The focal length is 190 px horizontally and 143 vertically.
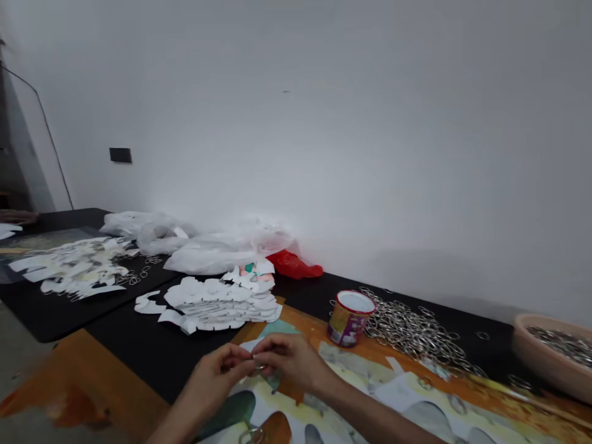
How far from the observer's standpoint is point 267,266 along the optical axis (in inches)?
23.52

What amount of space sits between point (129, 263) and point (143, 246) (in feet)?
0.353

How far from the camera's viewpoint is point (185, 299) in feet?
1.440

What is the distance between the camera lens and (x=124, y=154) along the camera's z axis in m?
0.843

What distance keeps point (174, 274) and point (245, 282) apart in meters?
0.256

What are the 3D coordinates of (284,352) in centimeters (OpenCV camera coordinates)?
(-2.3, 29.4, 33.2)

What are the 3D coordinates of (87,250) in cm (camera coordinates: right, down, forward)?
(-66.9, 12.4, 51.8)

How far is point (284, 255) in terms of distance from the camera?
64.7 centimetres

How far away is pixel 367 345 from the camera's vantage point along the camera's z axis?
0.451 m

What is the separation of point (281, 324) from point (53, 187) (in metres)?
1.949

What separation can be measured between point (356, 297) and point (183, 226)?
0.780 meters

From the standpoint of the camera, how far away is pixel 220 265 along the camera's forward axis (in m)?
0.569

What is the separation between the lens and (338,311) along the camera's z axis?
0.408 meters

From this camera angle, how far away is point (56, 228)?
3.829 feet

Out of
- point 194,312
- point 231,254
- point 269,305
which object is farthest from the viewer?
point 231,254

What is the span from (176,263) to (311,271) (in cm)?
42.5

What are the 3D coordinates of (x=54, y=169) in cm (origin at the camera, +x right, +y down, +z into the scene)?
(-169.1, -49.3, 108.2)

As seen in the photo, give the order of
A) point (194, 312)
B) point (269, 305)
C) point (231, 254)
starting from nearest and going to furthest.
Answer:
point (194, 312) → point (269, 305) → point (231, 254)

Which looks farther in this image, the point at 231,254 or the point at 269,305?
the point at 231,254

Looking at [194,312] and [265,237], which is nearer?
[194,312]

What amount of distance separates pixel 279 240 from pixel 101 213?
1.614 m

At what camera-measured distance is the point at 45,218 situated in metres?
1.098
